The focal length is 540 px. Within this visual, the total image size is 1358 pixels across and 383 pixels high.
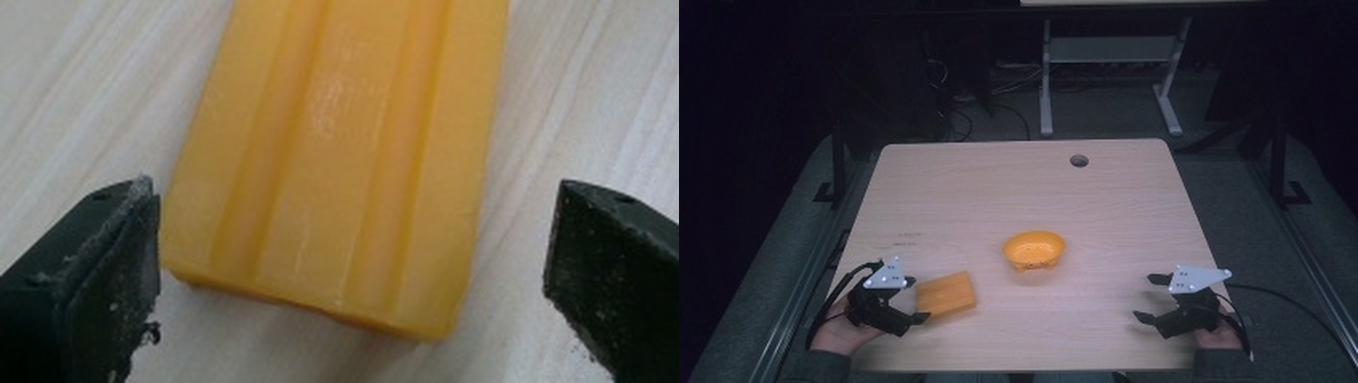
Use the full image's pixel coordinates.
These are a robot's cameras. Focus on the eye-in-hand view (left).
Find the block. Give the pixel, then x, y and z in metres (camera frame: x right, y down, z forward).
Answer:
[344,113], at (0.001, -0.019, 0.129)

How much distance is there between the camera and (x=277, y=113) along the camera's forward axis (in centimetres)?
12.9

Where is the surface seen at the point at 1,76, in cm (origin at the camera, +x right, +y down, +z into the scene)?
(-10.8, -3.7, 16.4)

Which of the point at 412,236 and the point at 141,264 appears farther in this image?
the point at 412,236

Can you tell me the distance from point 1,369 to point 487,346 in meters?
0.114

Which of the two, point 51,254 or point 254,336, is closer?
point 51,254

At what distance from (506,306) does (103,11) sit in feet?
0.505

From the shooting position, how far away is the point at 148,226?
0.284 feet

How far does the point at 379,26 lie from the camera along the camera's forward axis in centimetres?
13.8

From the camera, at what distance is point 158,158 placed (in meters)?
0.157

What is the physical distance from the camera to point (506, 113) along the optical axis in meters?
0.165

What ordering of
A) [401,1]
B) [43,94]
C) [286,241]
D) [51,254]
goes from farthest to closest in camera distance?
[43,94]
[401,1]
[286,241]
[51,254]

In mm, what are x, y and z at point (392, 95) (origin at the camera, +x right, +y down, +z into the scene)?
(12, -23, 131)

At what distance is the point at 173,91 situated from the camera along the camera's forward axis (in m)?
0.164

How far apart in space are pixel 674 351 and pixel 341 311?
2.42 inches

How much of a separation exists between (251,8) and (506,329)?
0.107 m

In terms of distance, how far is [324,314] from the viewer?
0.130 meters

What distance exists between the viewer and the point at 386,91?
132 mm
